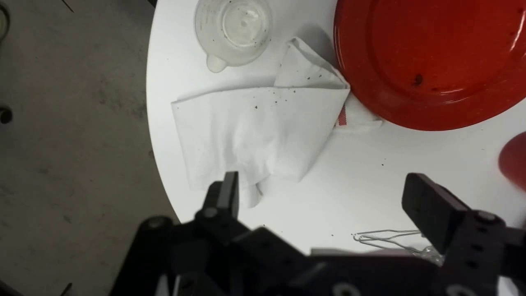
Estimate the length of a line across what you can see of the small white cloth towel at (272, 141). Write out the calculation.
Physical size ~ 15.6 cm
Opposite edges: (244, 89), (293, 180)
Size in pixels = sqrt((293 - 244)**2 + (180 - 89)**2) = 103 px
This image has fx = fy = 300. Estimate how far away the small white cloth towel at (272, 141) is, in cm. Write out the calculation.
Distance = focal length * physical size / size in pixels = 300 * 15.6 / 103 = 45.4 cm
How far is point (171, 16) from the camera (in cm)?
40.3
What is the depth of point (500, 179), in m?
0.440
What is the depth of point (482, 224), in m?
0.104
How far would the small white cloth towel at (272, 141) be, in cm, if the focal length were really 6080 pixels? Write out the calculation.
Distance = focal length * physical size / size in pixels = 6080 * 15.6 / 103 = 920.9 cm
